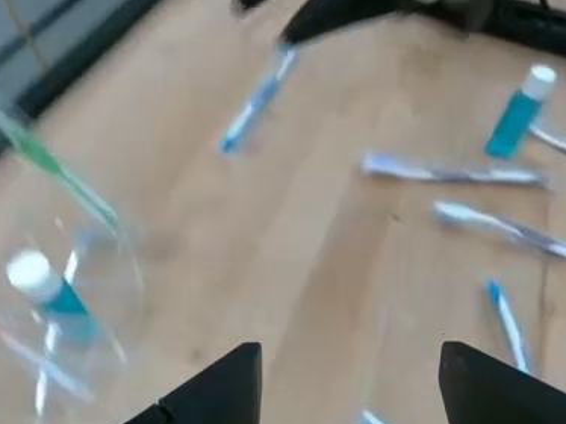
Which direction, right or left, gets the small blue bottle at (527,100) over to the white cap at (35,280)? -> left
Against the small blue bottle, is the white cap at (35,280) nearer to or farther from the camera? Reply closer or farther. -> closer
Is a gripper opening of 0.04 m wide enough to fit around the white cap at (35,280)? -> yes
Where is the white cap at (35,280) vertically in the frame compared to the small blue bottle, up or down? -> down
